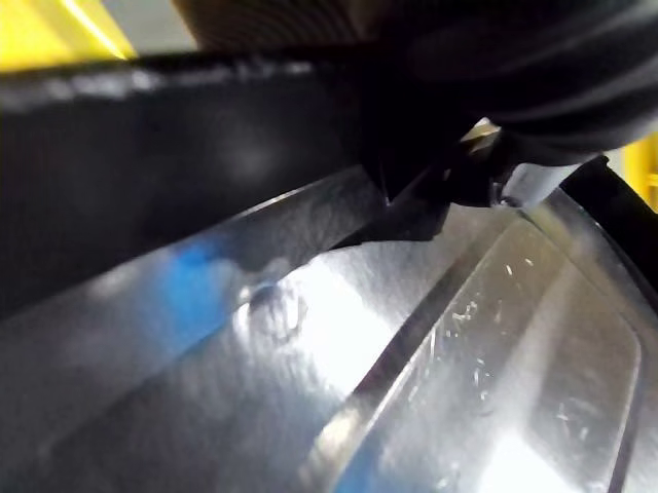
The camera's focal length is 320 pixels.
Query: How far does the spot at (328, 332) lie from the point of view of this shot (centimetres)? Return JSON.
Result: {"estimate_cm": 8.1}
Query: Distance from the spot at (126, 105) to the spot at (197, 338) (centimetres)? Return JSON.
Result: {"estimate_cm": 4.3}
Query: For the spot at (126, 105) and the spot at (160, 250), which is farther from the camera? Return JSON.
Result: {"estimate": "spot at (160, 250)"}
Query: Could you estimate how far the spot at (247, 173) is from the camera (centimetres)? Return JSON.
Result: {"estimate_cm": 6.7}
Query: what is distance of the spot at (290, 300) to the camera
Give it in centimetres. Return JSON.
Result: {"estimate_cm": 7.9}
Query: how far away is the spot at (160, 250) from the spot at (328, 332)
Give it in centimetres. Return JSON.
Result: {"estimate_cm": 4.2}
